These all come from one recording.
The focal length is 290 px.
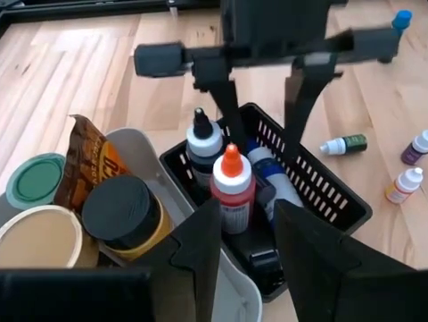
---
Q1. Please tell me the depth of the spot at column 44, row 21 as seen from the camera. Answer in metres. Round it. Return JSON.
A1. {"result_m": 0.53}

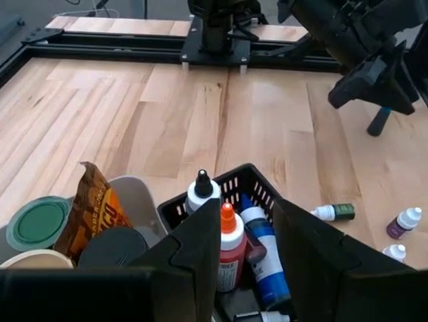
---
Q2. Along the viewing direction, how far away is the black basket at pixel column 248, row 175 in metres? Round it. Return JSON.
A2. {"result_m": 0.32}

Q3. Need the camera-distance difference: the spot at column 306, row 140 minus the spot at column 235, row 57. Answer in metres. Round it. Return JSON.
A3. {"result_m": -0.11}

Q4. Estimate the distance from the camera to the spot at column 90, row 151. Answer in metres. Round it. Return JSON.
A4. {"result_m": 0.40}

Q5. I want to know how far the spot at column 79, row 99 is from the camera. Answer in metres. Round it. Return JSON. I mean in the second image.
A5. {"result_m": 0.48}

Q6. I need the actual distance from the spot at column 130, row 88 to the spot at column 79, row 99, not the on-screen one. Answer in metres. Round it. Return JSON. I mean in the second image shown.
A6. {"result_m": 0.08}

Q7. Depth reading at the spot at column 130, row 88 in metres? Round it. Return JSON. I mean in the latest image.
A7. {"result_m": 0.50}

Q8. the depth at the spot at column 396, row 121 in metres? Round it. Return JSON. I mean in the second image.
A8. {"result_m": 0.44}

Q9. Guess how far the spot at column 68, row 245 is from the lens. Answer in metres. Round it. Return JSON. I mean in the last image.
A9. {"result_m": 0.19}

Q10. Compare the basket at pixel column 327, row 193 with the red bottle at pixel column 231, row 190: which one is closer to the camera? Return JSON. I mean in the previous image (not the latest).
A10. {"result": "red bottle"}

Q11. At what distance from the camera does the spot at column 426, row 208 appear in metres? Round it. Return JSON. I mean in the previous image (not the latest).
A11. {"result_m": 0.27}

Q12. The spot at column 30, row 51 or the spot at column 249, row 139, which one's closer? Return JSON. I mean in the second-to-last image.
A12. {"result": "spot at column 249, row 139"}

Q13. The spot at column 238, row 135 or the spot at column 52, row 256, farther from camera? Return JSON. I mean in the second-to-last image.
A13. {"result": "spot at column 238, row 135"}

